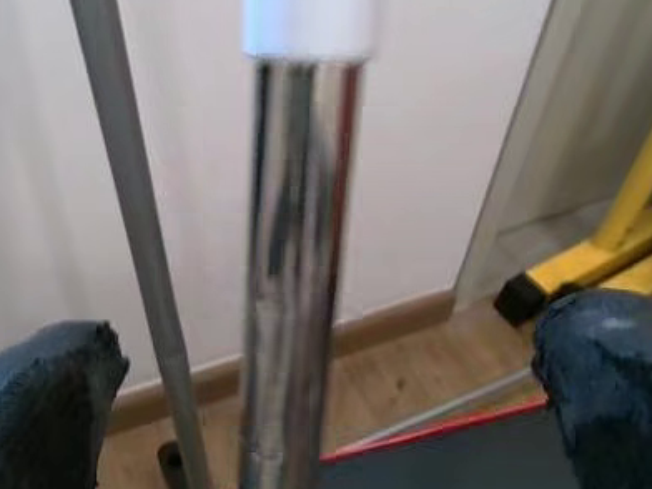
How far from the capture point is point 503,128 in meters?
0.746

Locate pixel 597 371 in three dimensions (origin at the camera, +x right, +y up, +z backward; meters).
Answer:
(0.033, -0.016, -0.084)

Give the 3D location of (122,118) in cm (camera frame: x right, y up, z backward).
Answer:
(-9.6, 5.9, -30.9)

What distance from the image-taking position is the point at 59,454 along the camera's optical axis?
0.075 metres

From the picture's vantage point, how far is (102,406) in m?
0.091

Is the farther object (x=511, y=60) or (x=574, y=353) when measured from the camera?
(x=511, y=60)

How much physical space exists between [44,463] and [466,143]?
0.701m

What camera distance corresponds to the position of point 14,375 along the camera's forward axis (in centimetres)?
7.2

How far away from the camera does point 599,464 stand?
84 millimetres

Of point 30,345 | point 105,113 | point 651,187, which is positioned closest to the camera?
point 30,345

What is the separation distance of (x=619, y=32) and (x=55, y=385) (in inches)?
36.54

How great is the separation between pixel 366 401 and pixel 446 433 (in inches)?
22.73

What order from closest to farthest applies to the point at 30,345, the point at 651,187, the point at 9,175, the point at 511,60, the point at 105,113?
the point at 30,345, the point at 105,113, the point at 9,175, the point at 511,60, the point at 651,187

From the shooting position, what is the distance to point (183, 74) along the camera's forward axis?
48.7 centimetres

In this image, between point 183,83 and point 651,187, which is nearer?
point 183,83

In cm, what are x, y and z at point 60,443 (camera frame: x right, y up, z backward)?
(-3.2, -2.4, -7.6)

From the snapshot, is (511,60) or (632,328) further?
(511,60)

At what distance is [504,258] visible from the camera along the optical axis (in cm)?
103.4

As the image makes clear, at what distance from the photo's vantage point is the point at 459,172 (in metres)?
0.763

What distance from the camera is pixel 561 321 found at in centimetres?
9.3

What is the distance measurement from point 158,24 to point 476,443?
1.104 feet

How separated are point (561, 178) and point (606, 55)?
0.611ft

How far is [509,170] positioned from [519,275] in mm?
214
